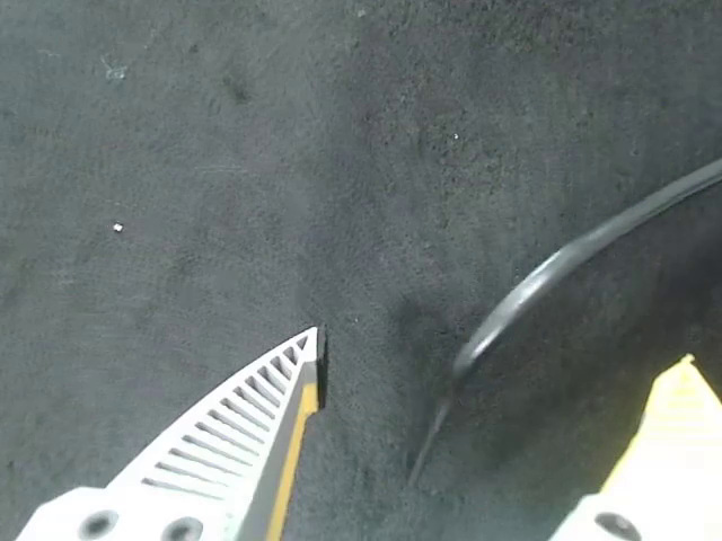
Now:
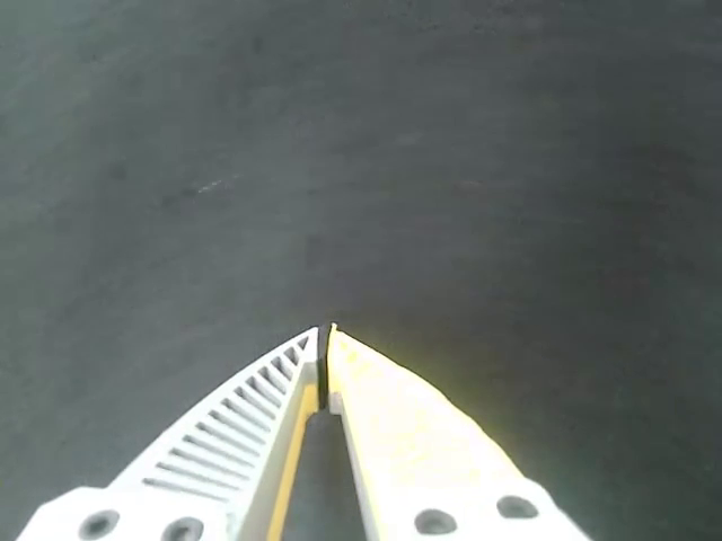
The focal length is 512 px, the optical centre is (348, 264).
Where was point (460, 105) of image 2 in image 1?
out of view
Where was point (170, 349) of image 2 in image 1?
[424, 282]
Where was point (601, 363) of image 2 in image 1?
out of view
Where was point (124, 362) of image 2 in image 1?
[380, 290]
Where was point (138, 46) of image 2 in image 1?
out of view
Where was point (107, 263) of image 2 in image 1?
[367, 195]
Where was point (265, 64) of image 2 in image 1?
out of view
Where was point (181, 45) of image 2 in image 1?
out of view
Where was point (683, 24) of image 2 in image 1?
out of view
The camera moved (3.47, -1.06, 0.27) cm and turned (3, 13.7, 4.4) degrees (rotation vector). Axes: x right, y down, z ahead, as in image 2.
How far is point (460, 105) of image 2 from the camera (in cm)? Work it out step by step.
In image 1: out of view, so can't triangulate
Estimated depth ≈ 14.4 cm
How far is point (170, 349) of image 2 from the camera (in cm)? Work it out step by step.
In image 1: (424, 282)
Lens distortion: small
With the camera's turn undone = (424, 282) rotated by (-3, -13.7, -4.4) degrees = (303, 308)
Shift in x = 303 − 170 = 133 px
Pixels from centre = 303 − 348 = -45 px
Depth = (focal length × move right − pixels from centre × move ahead) ÷ shift = (512 × 3.47 − (-45) × 0.27) ÷ 133 = (1776.64 − (-12.15)) ÷ 133 = 1788.79 ÷ 133 = 13.4 cm
